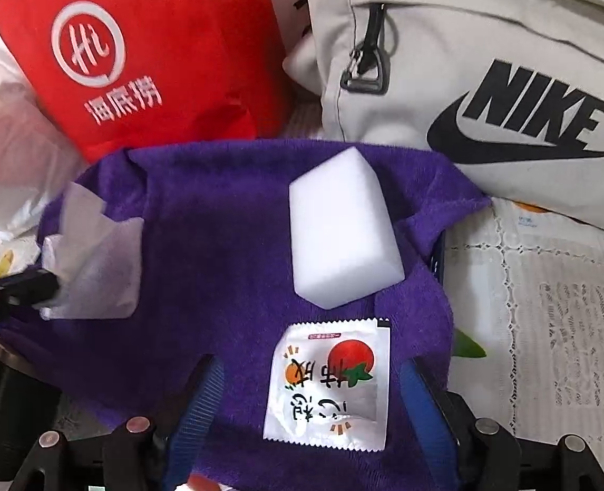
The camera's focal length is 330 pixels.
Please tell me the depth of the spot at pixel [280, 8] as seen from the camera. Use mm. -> 257 mm
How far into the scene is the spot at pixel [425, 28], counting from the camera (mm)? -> 151 mm
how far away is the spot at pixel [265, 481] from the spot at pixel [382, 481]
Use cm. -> 4.8 cm
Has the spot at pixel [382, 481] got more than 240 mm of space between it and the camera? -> No
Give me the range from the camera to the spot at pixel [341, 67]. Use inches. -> 7.8 in
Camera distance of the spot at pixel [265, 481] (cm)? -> 10.7 cm
